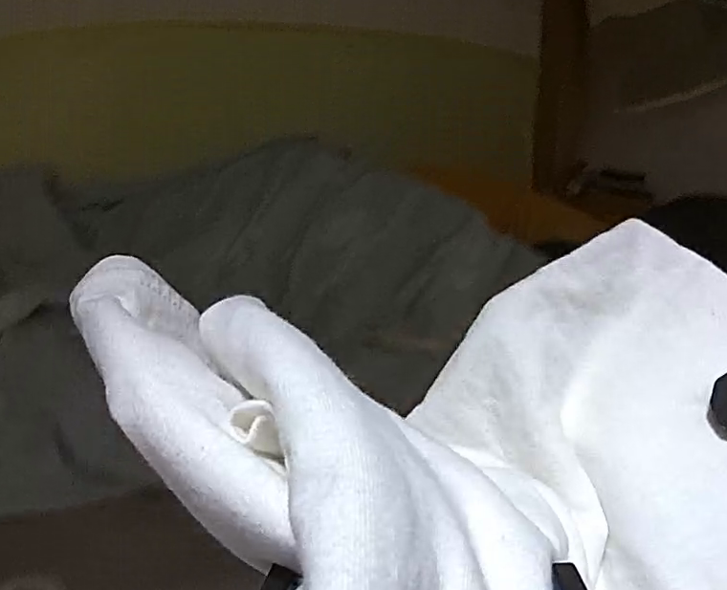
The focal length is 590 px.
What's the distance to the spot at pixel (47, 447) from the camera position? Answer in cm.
46.1 centimeters
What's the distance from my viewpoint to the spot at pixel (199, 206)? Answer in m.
0.832 meters
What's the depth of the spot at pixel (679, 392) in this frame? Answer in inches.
5.8 inches
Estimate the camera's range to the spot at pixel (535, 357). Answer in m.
0.169 meters
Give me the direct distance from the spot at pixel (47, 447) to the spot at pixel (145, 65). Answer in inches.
27.5 inches
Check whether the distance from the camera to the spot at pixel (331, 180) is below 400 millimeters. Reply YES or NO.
NO
